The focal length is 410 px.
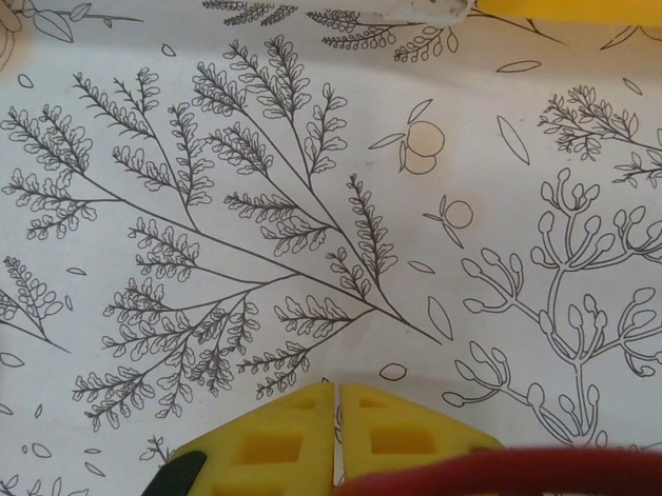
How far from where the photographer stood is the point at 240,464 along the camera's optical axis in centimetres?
6.3

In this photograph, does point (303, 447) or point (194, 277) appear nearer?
point (303, 447)

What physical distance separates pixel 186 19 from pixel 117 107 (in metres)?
0.029

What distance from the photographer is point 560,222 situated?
0.100 metres

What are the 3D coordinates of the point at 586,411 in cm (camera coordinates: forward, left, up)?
(9.8, -6.1, -3.9)

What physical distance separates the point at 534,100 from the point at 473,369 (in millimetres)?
68

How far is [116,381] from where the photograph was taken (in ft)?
0.330

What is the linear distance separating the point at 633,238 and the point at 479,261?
38mm

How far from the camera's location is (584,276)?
0.325 feet

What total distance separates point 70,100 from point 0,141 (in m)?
0.021

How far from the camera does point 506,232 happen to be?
100 mm

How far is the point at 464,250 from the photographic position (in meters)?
0.100

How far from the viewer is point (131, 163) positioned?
4.05 inches

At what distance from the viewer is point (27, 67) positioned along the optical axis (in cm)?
10.4

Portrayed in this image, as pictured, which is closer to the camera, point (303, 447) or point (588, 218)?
point (303, 447)

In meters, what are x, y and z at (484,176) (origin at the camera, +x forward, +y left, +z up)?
(0.101, -0.038, 0.018)

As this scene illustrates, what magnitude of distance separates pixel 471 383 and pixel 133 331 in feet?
0.274

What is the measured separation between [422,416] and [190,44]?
101 millimetres

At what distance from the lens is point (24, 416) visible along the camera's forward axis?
0.331 ft

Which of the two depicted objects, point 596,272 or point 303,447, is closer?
point 303,447

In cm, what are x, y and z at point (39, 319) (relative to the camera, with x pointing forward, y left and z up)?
(10.2, 7.3, -1.8)
